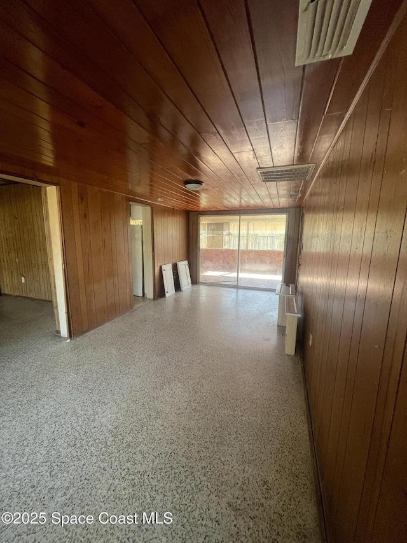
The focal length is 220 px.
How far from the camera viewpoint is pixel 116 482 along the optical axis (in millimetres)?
1344

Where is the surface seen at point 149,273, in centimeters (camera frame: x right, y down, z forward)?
(-128, 4, 520)

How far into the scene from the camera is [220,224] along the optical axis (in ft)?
21.7

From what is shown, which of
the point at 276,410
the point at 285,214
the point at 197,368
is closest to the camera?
the point at 276,410

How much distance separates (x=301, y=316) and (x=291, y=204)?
2918mm

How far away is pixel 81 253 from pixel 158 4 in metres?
3.10

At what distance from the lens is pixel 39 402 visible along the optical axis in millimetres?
1993

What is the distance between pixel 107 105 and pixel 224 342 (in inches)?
111

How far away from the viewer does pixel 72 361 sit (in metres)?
2.64

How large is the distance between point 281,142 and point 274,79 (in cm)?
75

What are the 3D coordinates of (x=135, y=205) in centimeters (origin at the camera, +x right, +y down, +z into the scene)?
(-153, -148, 498)

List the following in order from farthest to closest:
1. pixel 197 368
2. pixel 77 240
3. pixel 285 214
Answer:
pixel 285 214 → pixel 77 240 → pixel 197 368

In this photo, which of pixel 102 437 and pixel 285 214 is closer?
pixel 102 437

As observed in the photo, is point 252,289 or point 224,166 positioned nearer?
point 224,166

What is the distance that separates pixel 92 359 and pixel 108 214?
226 centimetres

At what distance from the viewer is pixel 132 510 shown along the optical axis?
1218mm

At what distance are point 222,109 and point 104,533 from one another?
234 centimetres

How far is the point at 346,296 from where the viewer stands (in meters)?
1.10

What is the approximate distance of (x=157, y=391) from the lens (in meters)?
2.14

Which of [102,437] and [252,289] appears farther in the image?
[252,289]

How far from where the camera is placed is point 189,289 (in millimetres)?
6082

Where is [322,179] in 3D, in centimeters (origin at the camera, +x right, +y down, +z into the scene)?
(117, -90, 216)

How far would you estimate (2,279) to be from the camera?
16.9 feet
